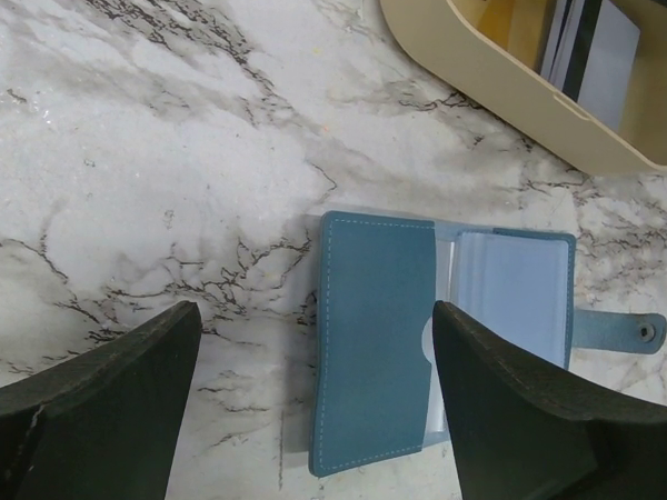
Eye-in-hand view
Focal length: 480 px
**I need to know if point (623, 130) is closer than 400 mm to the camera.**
yes

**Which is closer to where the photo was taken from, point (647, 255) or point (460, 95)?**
Point (460, 95) is closest.

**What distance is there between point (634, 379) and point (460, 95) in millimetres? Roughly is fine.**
I get 212 mm.

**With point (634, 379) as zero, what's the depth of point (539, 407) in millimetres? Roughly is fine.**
-225 mm, approximately.

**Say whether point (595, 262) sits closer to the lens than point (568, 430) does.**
no

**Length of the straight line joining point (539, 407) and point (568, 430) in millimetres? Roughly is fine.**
Roughly 9 mm in a straight line.

